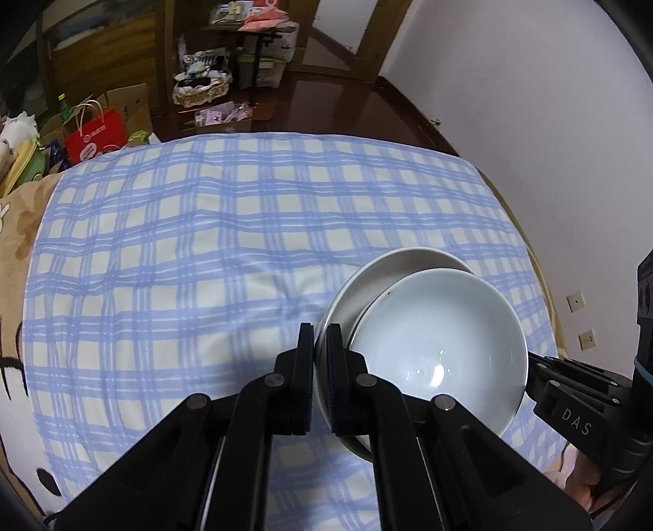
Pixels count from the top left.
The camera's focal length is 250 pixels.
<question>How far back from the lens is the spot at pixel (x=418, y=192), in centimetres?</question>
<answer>36.7 centimetres</answer>
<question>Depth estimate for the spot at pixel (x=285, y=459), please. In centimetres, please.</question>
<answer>17.1 centimetres</answer>
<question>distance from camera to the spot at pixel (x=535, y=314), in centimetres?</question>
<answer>32.8 centimetres</answer>
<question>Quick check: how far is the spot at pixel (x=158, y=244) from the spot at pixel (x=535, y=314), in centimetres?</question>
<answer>58.7 centimetres</answer>
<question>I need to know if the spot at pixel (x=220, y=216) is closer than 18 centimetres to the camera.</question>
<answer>nope</answer>
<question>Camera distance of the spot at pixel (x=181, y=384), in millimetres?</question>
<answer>180 millimetres</answer>
